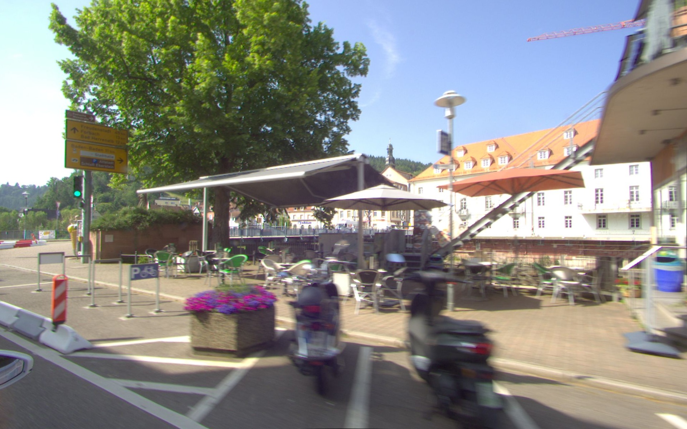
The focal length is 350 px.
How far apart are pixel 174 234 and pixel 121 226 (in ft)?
8.04

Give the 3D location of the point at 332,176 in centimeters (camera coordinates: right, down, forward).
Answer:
(-36, -134, 1103)

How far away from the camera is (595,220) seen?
49.1m

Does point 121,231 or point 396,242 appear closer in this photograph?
point 396,242

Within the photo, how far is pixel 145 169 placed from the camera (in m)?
19.1

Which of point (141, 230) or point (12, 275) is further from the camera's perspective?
point (141, 230)

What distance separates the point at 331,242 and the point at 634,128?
980cm

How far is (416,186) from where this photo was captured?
70.2 m

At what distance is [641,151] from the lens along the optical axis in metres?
8.62

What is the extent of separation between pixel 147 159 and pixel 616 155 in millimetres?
20115

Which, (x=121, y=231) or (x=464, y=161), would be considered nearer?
(x=121, y=231)

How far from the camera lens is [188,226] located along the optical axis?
17.7 m

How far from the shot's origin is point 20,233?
111ft

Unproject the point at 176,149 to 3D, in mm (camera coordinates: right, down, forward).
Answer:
(-7181, -2965, 15077)

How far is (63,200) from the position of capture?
3364cm

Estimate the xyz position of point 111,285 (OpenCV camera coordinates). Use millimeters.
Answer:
(-6002, 1602, 9058)

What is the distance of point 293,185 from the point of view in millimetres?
12309

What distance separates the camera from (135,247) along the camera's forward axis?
51.7 feet

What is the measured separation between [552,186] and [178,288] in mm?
9997

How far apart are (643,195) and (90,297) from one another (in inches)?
2302

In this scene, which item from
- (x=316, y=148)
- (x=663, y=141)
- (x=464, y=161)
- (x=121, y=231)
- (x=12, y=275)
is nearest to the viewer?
(x=663, y=141)

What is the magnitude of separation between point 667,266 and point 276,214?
15.1 m

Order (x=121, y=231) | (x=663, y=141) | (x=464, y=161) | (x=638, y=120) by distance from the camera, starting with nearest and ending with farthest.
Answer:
(x=638, y=120) < (x=663, y=141) < (x=121, y=231) < (x=464, y=161)
